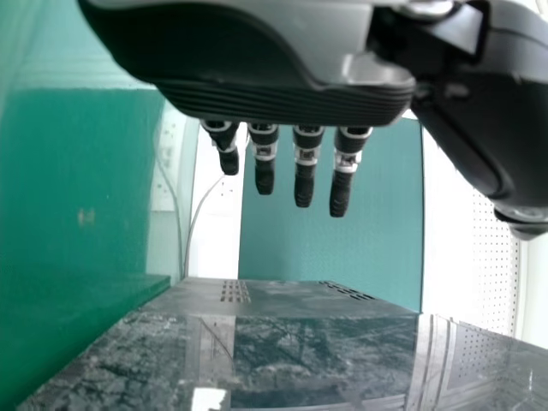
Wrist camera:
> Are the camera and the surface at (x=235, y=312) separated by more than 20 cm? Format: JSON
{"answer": true}
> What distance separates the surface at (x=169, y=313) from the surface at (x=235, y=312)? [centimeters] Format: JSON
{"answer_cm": 4.9}
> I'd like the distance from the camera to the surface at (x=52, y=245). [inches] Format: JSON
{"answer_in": 5.5}
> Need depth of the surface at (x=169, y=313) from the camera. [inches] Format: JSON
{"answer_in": 8.6}
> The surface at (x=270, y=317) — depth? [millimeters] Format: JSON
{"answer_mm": 228}
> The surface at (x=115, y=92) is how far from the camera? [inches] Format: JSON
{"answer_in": 8.6}
